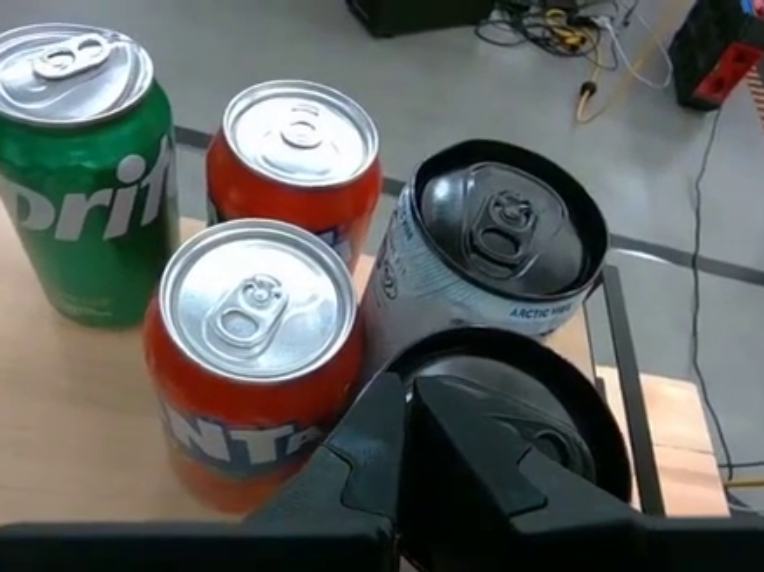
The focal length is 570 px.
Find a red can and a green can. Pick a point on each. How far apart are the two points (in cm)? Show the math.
Red can: pixel (253, 340), depth: about 15.1 cm
Green can: pixel (72, 124), depth: about 17.9 cm
Difference in the image plane: about 9.2 cm
Depth difference = 17.9 - 15.1 = 2.8 cm
Distance = sqrt(difference in the image plane^2 + depth difference^2) = sqrt(9.2^2 + 2.8^2) = 9.6 cm
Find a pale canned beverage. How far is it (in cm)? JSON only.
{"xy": [491, 260], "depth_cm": 13.9}
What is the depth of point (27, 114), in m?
0.18
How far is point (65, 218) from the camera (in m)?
0.20
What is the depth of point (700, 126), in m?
2.31
